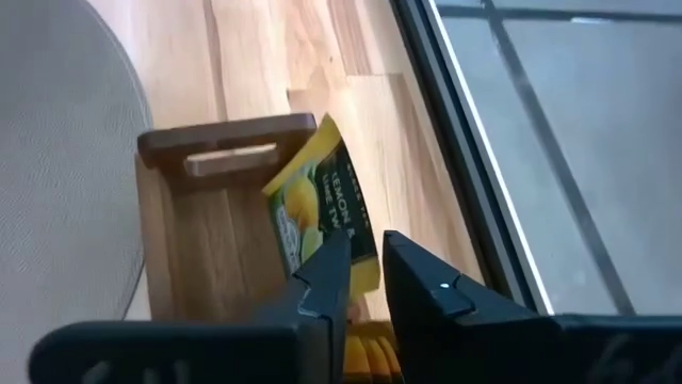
### Can you see whether the spot at pixel (648, 353) or the yellow tea sachet seen at (318, 203) is farther from the camera? Use a full sentence.
Between the spot at pixel (648, 353) and the yellow tea sachet seen at (318, 203), the one lying at greater depth is the yellow tea sachet seen at (318, 203).

### How far does the camera sit from the spot at pixel (468, 173)? Use a full sentence.
The spot at pixel (468, 173) lies at roughly 0.220 m from the camera.

### How far away from the viewer does the spot at pixel (628, 214) sit? Use a full sentence.
The estimated depth of the spot at pixel (628, 214) from the camera is 1.415 m.

### Compute the depth of the spot at pixel (291, 214) in camera coordinates. Use a full sentence.
In camera coordinates, the spot at pixel (291, 214) has a depth of 0.149 m.

### how far the spot at pixel (468, 173) from the yellow tea sachet seen at (318, 203)
Use a full sentence.
Measured point to point, the spot at pixel (468, 173) and the yellow tea sachet seen at (318, 203) are 0.125 m apart.

